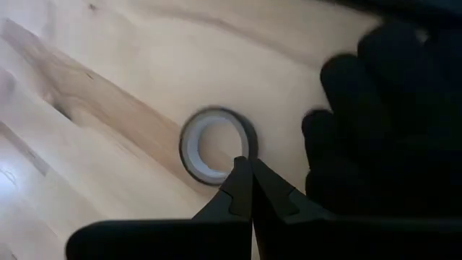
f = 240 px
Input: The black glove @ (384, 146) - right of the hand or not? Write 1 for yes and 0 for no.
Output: 1
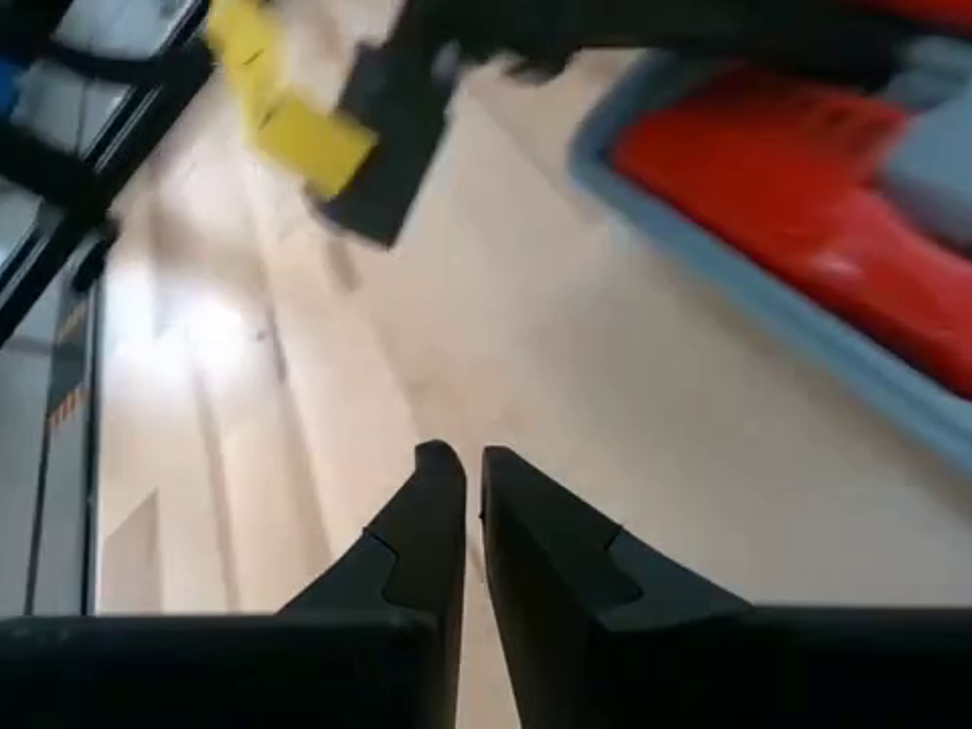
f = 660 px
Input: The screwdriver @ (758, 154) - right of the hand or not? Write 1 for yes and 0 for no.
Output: 1
